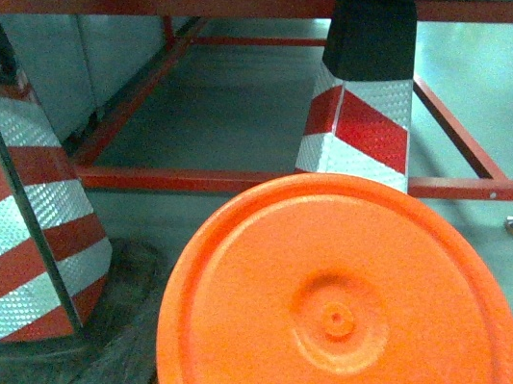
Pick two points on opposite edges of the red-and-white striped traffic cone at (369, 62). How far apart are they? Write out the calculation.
Physical span ≈ 12.5 cm
Edges: (322, 53), (413, 71)
Span in pixels = √((413 − 322)² + (71 − 53)²) = 93 px
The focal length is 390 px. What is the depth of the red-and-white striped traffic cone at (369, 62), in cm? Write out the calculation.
Depth = focal length × physical span ÷ span in pixels = 390 × 12.5 ÷ 93 = 52.4 cm
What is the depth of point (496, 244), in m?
0.966
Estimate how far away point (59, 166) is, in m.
0.604
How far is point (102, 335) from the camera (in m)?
0.662
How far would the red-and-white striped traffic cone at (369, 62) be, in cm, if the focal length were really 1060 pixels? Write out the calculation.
Depth = focal length × physical span ÷ span in pixels = 1060 × 12.5 ÷ 93 = 142.5 cm
